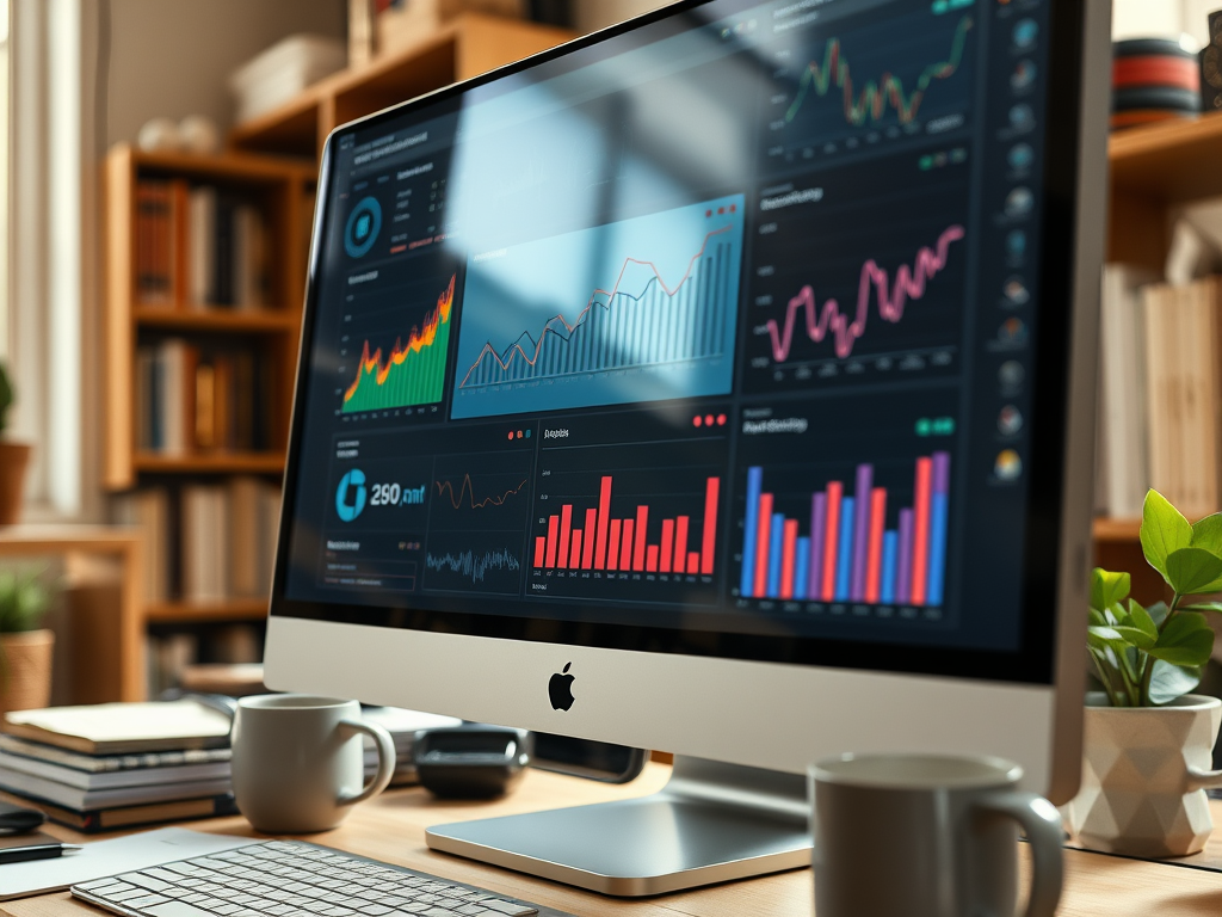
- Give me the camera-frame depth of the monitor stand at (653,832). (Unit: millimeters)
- about 1159 mm
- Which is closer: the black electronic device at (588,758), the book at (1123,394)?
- the black electronic device
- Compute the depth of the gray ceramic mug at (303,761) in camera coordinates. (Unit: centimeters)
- about 122.4 cm
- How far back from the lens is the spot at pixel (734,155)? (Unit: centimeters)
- about 112.4 cm
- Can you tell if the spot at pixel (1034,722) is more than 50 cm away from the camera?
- yep
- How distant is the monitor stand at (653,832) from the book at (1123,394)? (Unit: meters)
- about 0.867 m
